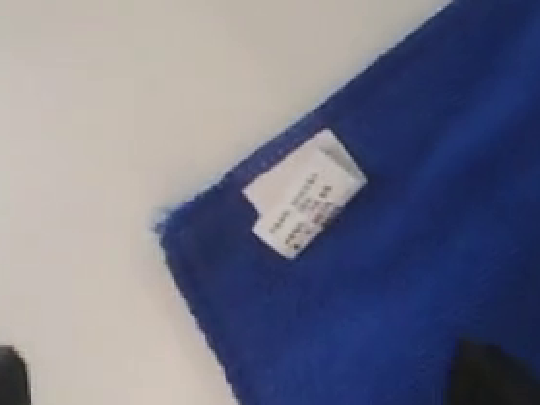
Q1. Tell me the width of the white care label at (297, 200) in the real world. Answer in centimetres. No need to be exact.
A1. 2 cm

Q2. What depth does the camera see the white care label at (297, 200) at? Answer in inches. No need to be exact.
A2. 10 in

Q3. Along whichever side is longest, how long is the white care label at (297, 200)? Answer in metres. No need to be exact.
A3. 0.03 m

